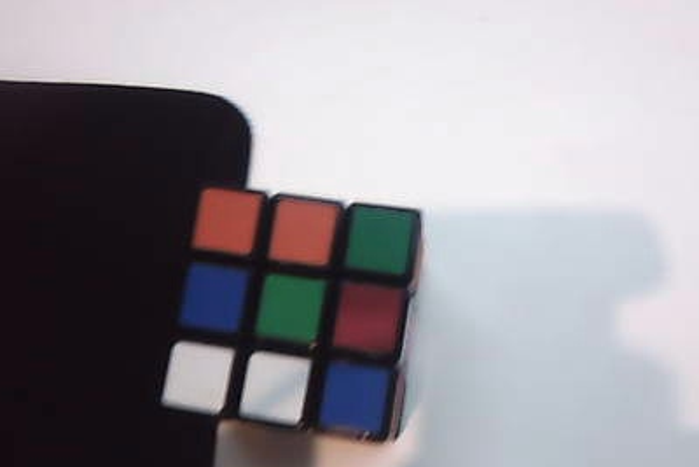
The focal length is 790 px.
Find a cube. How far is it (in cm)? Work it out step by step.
Location: (299, 285)
Endpoints: (279, 427), (307, 197)
Apparent span = sqrt((307 - 279)^2 + (427 - 197)^2) = 232 px
Real span: about 5.7 cm
Distance from the camera = focal length * real span / apparent span = 790 * 5.7 / 232 = 19.4 cm
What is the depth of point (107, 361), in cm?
25.0
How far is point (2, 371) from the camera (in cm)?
25.2
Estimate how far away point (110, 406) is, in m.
0.248
